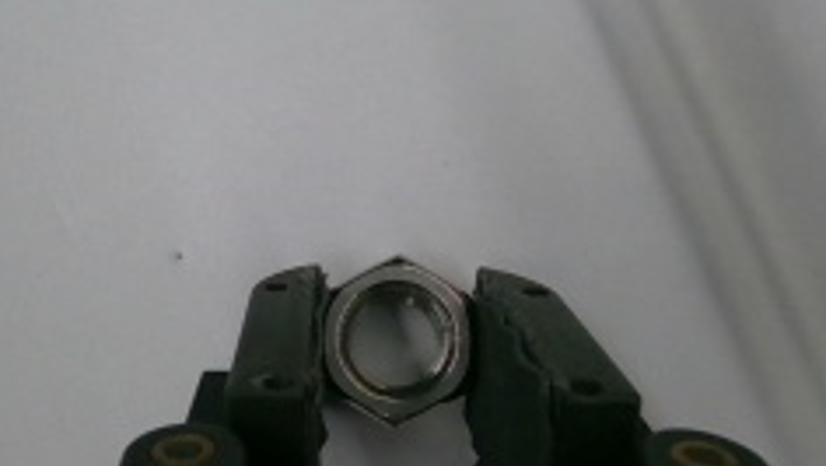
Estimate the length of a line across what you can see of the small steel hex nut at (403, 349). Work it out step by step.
Real size ~ 1.8 cm
Opposite edges: (365, 273), (431, 404)
Size in pixels = sqrt((431 - 365)**2 + (404 - 273)**2) = 147 px
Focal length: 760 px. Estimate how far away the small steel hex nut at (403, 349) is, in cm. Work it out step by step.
Depth = focal length * real size / size in pixels = 760 * 1.8 / 147 = 9.3 cm
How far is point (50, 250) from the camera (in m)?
0.124
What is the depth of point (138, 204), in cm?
12.4
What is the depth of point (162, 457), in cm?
6.7
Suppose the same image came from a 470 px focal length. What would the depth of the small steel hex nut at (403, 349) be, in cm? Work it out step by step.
Depth = focal length * real size / size in pixels = 470 * 1.8 / 147 = 5.8 cm
